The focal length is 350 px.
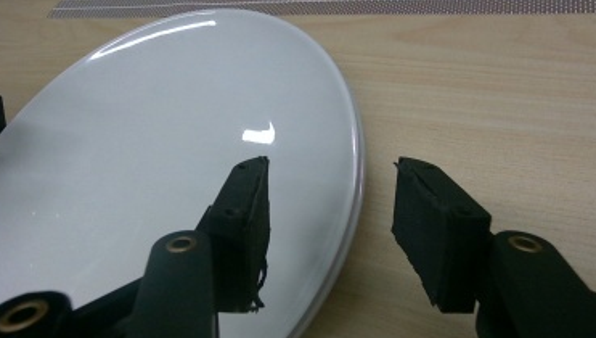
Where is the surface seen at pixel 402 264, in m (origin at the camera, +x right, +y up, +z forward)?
(0.040, -0.037, 0.134)

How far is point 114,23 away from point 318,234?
0.253 meters

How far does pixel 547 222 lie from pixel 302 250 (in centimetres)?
9.0

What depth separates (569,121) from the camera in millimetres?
140

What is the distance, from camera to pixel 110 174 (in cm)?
19.4

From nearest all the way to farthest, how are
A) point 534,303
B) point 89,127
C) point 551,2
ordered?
point 534,303 < point 551,2 < point 89,127

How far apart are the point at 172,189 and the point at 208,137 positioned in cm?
3.2

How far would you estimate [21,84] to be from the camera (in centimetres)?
27.6

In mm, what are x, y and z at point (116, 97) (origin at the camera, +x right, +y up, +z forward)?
(-107, 42, 205)

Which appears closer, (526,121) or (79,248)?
(526,121)

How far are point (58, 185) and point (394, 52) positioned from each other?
0.198 meters

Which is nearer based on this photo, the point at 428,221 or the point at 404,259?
the point at 428,221

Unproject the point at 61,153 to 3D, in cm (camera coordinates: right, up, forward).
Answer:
(-13.6, 0.9, 20.2)

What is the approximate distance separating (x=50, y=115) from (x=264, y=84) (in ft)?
0.427

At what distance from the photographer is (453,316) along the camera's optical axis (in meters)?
0.121

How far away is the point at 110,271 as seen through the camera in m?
0.169

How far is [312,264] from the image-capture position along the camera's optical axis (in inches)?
5.08

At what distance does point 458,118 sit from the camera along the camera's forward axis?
0.155 metres

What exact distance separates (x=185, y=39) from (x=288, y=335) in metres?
0.168

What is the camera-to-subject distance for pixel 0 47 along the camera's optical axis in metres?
0.317

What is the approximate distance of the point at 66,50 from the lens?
0.918 feet

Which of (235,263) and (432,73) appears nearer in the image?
(235,263)

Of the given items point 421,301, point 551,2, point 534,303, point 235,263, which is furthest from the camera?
point 551,2
